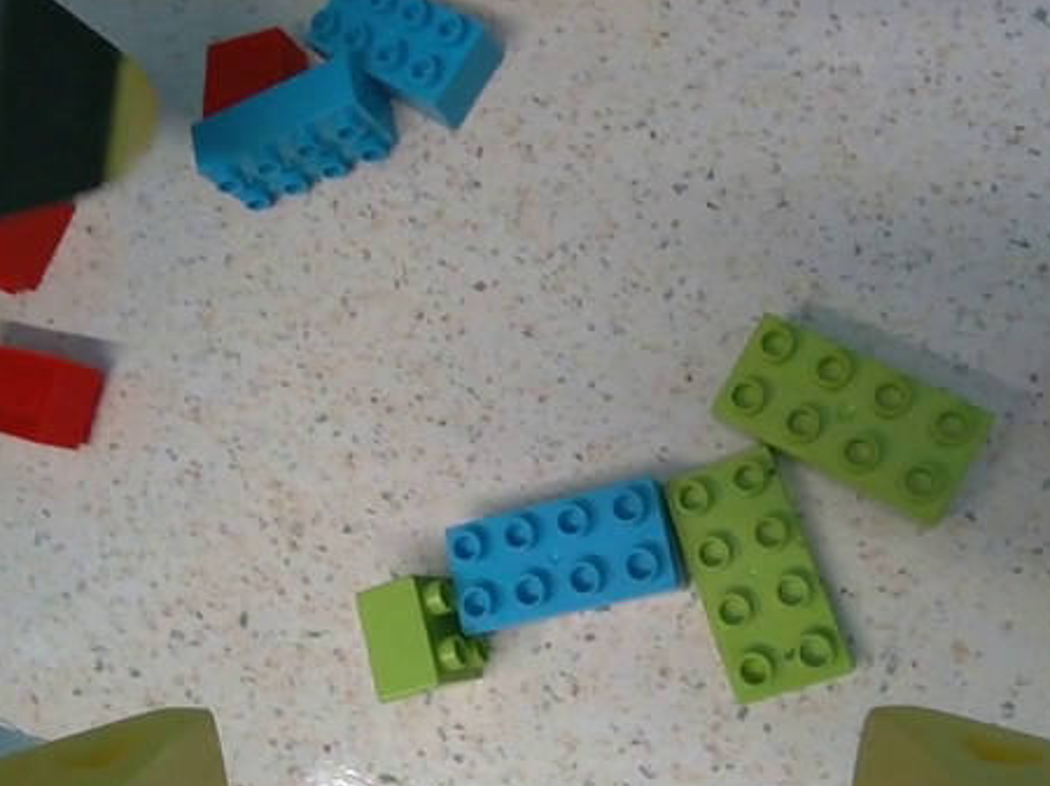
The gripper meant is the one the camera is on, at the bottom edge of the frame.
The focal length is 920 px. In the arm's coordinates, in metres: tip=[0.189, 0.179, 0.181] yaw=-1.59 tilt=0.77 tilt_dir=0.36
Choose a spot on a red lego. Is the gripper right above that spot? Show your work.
Red lego: at (15, 393)
Going straight down, the gripper lands at: (740, 683)
Gap right in the picture ≈ -0.252 m
Gap up in the picture ≈ 0.100 m
Picture right, in the arm's axes = (cos(yaw), sin(yaw)) = (cos(-1.59), sin(-1.59)) = (-0.019, -1.000)
Picture up, in the arm's axes = (-sin(yaw), cos(yaw)) = (1.000, -0.019)
Move = gap right × picture right + gap up × picture up = -0.252 × (-0.019, -1.000) + 0.100 × (1.000, -0.019) = (0.105, 0.250) m
Target = tip + move = (0.189, 0.179) + (0.105, 0.250) = (0.294, 0.429) m
Length of the move = √(0.105² + 0.250²) = 0.271 m
Lined up (within 0.02 m)? 0.271 ≥ 0.02, so no
